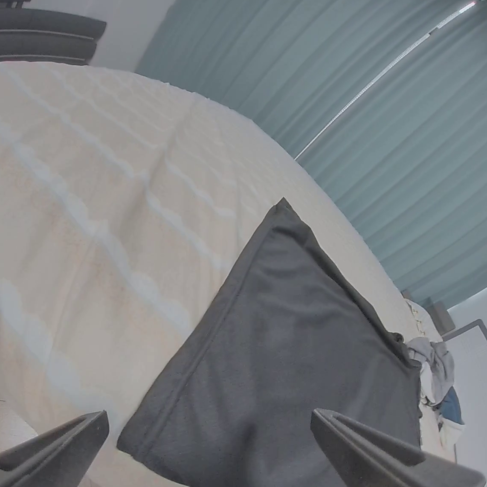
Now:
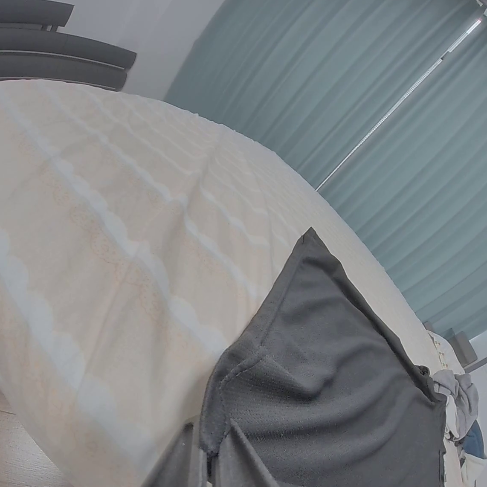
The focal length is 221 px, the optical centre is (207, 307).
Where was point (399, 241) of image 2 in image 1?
[378, 211]
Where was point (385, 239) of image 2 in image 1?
[366, 207]
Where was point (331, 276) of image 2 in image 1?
[302, 246]
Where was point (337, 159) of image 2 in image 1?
[317, 127]
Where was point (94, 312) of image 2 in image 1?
[58, 293]
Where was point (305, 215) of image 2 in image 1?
[279, 184]
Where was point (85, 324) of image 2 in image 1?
[50, 304]
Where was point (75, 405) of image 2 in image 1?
[47, 380]
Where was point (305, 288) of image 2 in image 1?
[273, 258]
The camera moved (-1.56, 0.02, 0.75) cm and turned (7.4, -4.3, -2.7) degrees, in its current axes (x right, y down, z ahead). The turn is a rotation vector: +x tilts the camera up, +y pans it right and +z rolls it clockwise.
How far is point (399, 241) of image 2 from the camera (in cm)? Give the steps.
Match in image 1: (378, 211)
Lens distortion: too large to triangulate
Depth ≈ 118.7 cm
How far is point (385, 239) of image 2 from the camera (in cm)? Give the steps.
Match in image 1: (366, 207)
Lens distortion: too large to triangulate
Depth ≈ 123.4 cm
